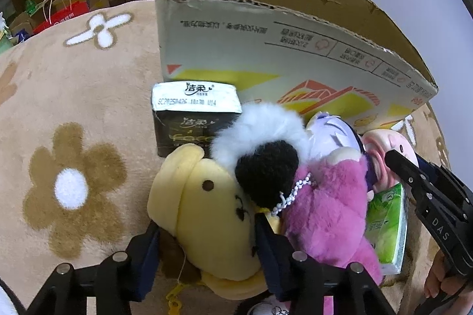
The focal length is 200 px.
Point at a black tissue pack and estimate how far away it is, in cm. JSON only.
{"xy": [196, 116], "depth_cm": 9.9}
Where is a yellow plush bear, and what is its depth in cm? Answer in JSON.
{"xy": [209, 214], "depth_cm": 9.9}
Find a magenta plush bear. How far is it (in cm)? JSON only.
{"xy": [326, 214], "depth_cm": 8.4}
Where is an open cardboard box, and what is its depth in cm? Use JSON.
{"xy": [277, 51], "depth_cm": 8.1}
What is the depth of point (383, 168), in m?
0.140
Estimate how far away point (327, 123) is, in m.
0.117
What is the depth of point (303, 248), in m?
0.086
